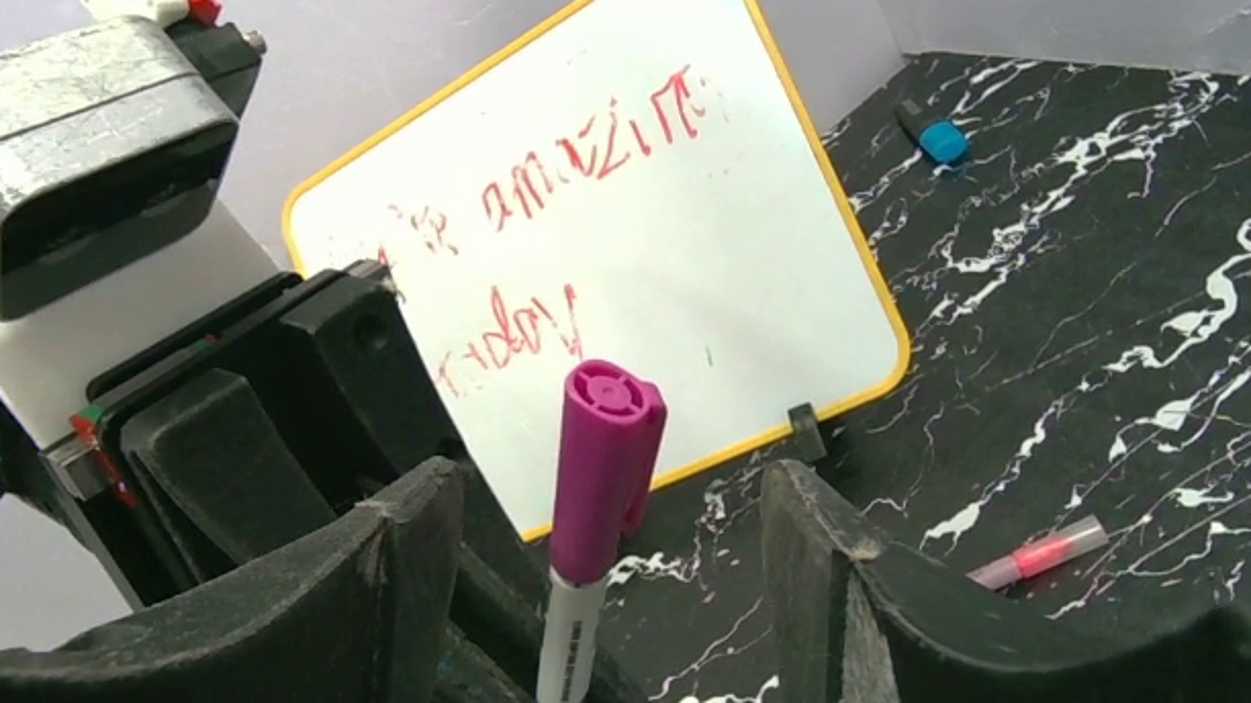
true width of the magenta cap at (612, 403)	13 millimetres
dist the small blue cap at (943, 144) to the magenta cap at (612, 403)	598 millimetres
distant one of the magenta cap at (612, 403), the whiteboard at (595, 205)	the whiteboard
